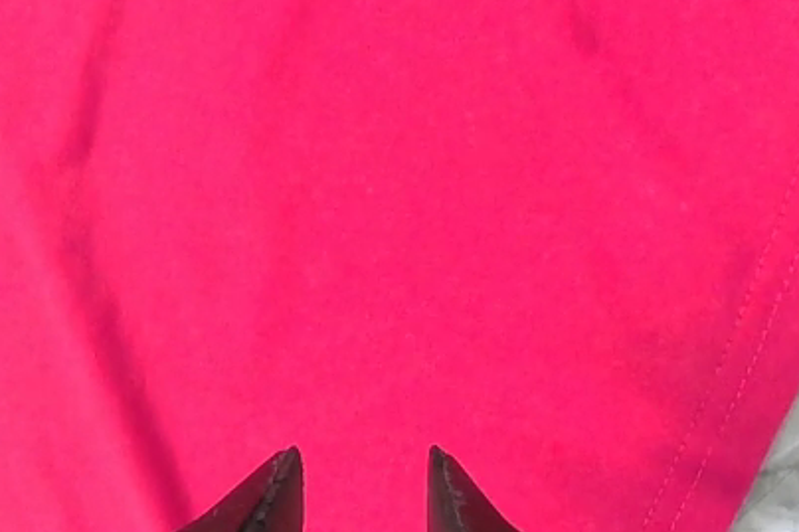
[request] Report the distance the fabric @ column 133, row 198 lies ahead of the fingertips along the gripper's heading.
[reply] About 11.5 centimeters
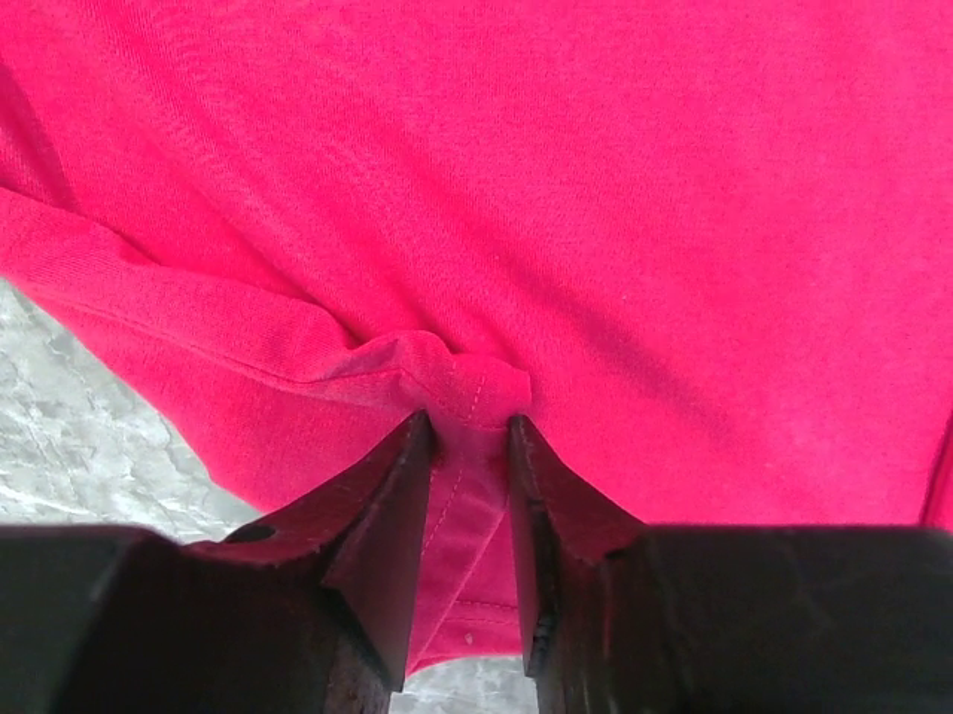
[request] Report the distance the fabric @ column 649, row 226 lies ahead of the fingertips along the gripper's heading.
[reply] About 2.3 centimeters
